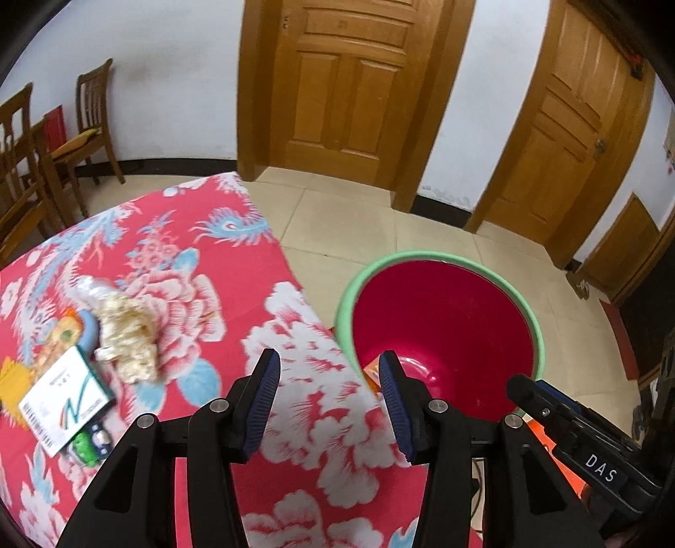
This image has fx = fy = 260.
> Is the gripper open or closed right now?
It is open.
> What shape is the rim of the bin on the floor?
The rim of the bin is round.
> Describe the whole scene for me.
A black gripper reaches into a room with white walls, wooden doors and a pale tiled floor. On the left, a table with a red floral cloth holds a small pile of items, including a white box and a crumpled pale object. A round bin with a green rim and a red inside stands beside the table, and wooden chairs are in the background.
> At what distance from the camera does pixel x=197, y=344 appear?
0.178 m
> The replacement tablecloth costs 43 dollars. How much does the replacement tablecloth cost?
43 dollars
